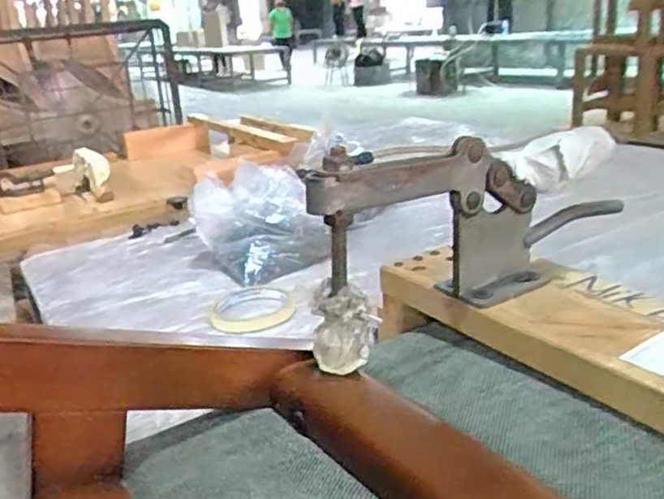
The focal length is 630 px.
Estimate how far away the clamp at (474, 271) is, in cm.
42.0
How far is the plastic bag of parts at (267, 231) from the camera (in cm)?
80.0
